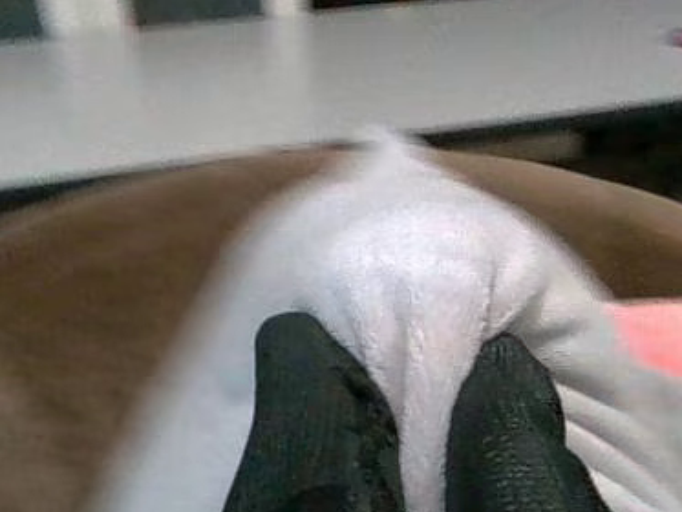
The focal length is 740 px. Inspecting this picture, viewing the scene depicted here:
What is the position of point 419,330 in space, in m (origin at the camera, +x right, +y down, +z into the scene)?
(0.009, 0.008, 0.083)

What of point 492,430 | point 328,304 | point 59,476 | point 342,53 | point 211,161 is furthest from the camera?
point 342,53

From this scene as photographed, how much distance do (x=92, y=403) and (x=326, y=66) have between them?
536 millimetres

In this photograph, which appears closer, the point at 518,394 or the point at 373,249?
the point at 518,394

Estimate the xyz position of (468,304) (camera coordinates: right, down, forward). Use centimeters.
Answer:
(1.5, 0.6, 8.8)

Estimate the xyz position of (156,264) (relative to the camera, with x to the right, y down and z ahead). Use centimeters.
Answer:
(-12.6, 0.6, 50.6)

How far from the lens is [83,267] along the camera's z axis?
0.496 meters

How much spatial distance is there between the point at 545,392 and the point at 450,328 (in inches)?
0.61

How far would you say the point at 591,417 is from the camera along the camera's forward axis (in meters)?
0.093

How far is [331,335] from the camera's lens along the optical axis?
8.4 centimetres

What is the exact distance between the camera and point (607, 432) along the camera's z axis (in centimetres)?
9.5

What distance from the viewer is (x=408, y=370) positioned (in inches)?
3.12

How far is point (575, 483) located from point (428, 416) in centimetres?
1.7

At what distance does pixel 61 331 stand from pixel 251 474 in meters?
0.446

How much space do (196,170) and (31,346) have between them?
0.184 m

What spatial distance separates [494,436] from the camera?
68 millimetres

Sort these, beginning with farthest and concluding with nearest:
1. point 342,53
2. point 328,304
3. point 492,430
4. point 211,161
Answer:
point 342,53
point 211,161
point 328,304
point 492,430

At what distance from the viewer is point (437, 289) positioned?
8.8 cm

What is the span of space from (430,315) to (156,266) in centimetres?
44.3

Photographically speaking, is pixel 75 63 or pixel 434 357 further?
pixel 75 63

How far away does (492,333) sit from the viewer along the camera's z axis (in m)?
0.089

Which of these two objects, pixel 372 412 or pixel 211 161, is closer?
pixel 372 412

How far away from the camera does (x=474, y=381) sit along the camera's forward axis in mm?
77
